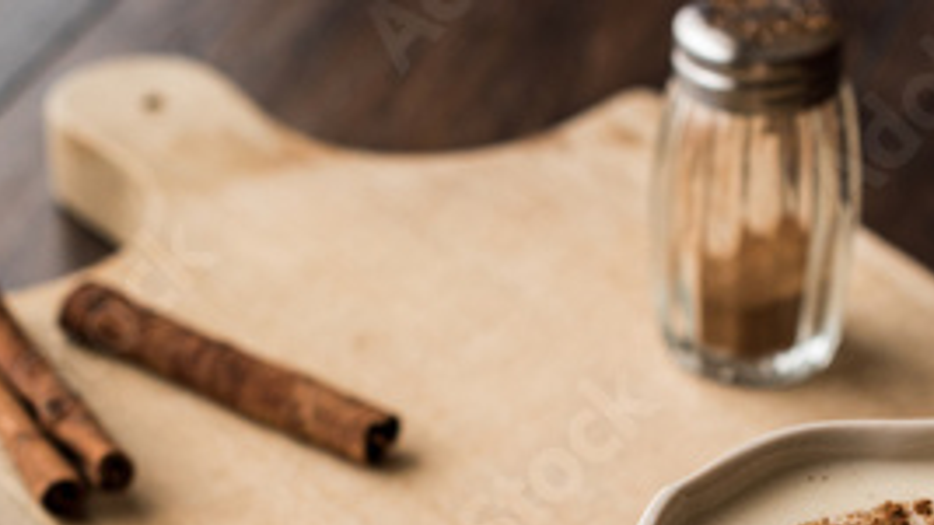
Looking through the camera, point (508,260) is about 65.3 centimetres away.
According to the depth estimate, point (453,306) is 63.8 centimetres from the camera.
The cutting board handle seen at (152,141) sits 69.1 centimetres from the camera.
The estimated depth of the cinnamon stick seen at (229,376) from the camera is 60.2 centimetres.
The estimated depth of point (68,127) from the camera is 69.4 centimetres.
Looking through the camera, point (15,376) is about 60.5 centimetres away.
